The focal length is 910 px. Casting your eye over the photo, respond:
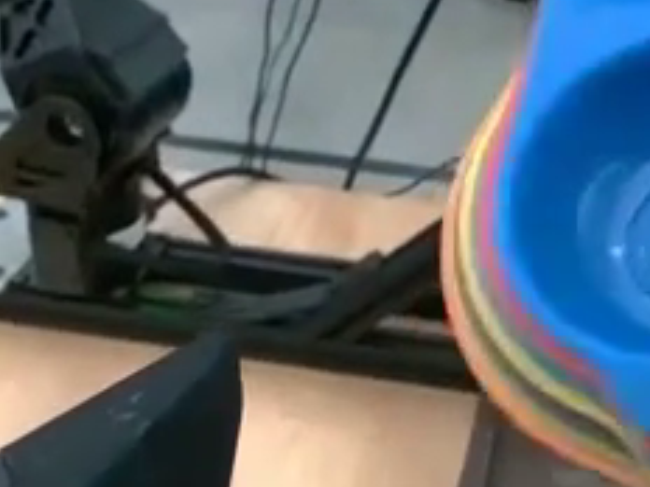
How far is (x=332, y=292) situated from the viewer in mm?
468

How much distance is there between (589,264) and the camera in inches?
5.41

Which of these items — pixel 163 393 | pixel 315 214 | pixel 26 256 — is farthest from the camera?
pixel 315 214

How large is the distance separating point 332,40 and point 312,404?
8.942 ft

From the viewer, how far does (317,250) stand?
0.56m

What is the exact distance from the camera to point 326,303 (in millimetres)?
470

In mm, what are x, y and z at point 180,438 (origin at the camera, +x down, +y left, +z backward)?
(18, 13, -86)

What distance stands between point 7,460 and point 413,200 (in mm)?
538

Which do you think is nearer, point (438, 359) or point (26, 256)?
point (438, 359)

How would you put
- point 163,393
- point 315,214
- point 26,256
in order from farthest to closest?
1. point 315,214
2. point 26,256
3. point 163,393

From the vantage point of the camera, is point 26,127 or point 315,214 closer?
point 26,127

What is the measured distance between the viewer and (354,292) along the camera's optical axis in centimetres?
45.8

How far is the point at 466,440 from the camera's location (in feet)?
1.40

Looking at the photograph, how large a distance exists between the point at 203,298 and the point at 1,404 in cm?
10.9

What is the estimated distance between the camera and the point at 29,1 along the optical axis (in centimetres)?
43.9

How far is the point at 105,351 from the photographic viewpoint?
1.611 feet

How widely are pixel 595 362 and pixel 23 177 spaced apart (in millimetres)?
399

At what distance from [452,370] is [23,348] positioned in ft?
0.73

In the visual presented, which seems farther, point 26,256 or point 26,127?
point 26,256

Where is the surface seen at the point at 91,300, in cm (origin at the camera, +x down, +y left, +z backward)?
(3.0, 12.2, -49.7)

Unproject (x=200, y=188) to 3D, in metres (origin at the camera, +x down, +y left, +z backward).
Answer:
(-0.037, 0.082, -0.627)

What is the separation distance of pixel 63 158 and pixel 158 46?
7.4 cm

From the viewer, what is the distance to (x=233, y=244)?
0.53 metres
